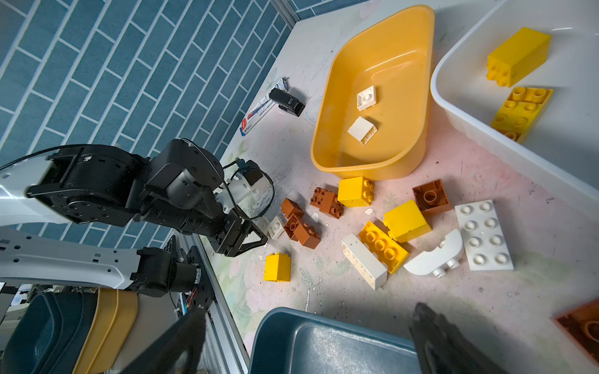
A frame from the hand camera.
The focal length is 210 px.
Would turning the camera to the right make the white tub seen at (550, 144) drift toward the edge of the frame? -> no
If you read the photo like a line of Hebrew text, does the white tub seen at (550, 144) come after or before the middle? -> before
